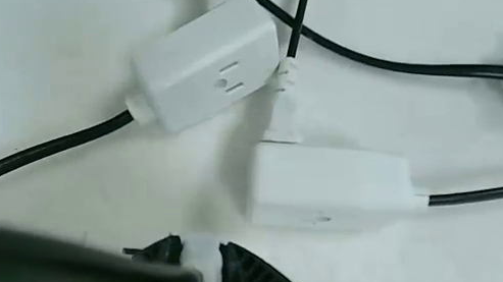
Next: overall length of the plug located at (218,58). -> 56 millimetres
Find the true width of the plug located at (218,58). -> 32 millimetres
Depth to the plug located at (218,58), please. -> 150 millimetres
